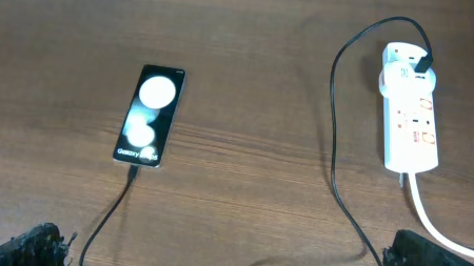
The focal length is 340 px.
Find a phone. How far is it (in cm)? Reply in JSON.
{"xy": [145, 128], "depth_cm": 50.9}
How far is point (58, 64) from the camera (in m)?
0.57
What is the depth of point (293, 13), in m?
0.61
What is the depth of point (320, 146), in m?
0.50
